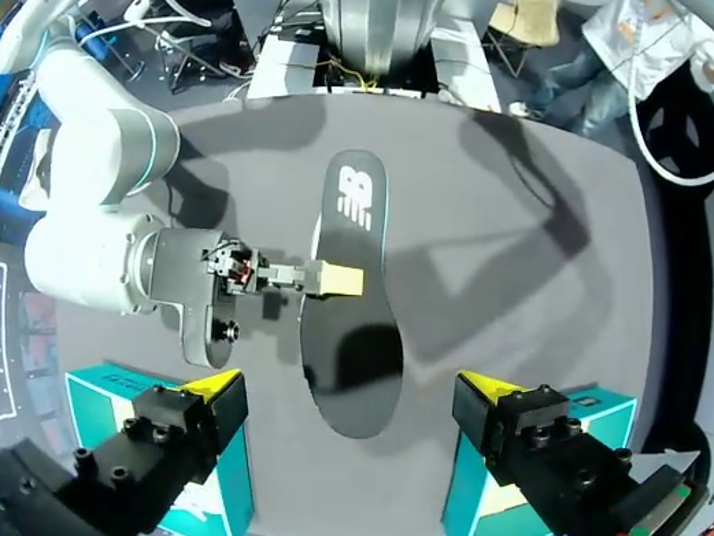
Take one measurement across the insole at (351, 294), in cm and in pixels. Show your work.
Real size ≈ 6.8 cm
Edges: (306, 294), (387, 294)
Apparent size = 387 − 306 = 81 px
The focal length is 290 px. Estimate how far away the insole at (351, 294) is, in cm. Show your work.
Depth = focal length × real size / apparent size = 290 × 6.8 / 81 = 24.3 cm
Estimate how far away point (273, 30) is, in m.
0.775
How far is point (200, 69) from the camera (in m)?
1.315
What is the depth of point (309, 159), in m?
0.507
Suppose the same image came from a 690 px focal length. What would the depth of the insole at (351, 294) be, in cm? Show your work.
Depth = focal length × real size / apparent size = 690 × 6.8 / 81 = 57.9 cm
